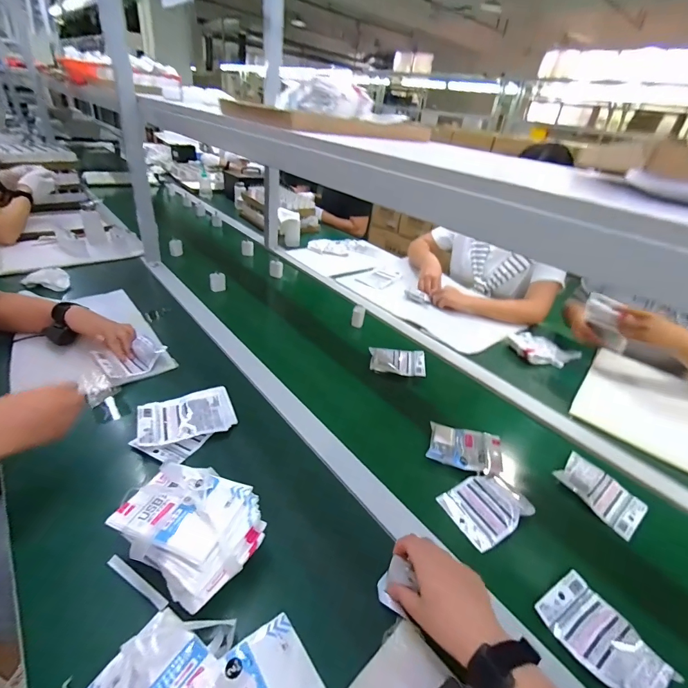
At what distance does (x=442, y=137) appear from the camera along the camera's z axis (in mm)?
2514

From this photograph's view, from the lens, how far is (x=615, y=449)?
74.2 centimetres

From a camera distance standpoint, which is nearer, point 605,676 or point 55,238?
point 605,676

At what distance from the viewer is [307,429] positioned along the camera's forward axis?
2.173 feet

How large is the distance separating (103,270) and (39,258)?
20.9 centimetres

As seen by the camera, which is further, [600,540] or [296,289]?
[296,289]

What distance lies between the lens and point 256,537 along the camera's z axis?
450 mm

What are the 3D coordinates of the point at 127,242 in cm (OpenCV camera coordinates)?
(-73.1, -34.2, 123.7)

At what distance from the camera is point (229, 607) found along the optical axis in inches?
17.34

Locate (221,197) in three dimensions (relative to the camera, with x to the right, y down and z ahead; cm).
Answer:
(-67.3, -80.4, 201.2)

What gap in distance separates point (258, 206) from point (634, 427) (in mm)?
1509

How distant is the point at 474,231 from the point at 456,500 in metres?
0.94

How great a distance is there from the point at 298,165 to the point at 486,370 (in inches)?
33.12

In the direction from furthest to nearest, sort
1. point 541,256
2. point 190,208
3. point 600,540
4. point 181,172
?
point 181,172 > point 190,208 > point 541,256 > point 600,540

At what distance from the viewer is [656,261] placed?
1.04 metres

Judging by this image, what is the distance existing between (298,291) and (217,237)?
0.53 m

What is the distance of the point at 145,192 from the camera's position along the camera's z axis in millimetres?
1058

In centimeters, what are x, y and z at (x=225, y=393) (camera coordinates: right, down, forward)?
(-22.7, 9.4, 70.1)

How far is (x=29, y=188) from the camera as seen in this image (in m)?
1.20

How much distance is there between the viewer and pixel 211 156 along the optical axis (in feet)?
8.20

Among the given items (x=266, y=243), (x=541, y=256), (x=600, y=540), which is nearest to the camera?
(x=600, y=540)

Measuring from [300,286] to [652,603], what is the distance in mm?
1103

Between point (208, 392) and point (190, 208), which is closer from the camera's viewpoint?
point (208, 392)
